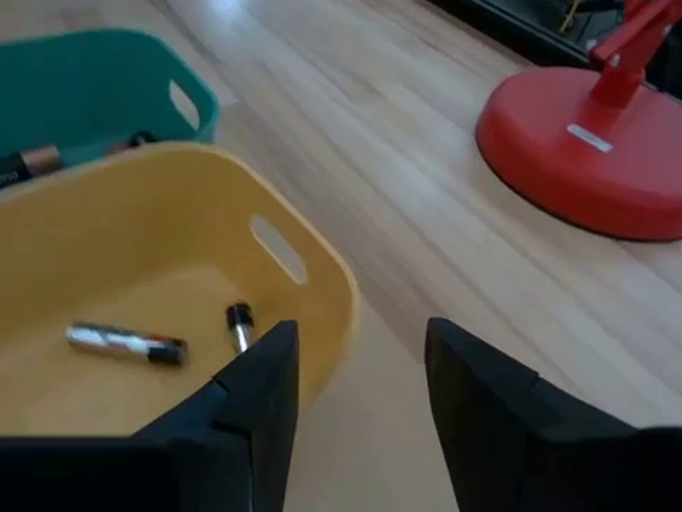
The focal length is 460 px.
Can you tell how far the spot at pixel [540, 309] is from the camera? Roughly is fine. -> around 22 centimetres
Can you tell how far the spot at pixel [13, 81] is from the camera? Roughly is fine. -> around 20 centimetres
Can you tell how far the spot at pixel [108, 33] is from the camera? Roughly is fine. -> around 22 centimetres
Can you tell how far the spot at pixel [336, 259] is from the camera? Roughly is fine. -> around 14 centimetres
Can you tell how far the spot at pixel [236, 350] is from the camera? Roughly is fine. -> around 17 centimetres
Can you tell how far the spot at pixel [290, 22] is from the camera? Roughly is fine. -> around 39 centimetres
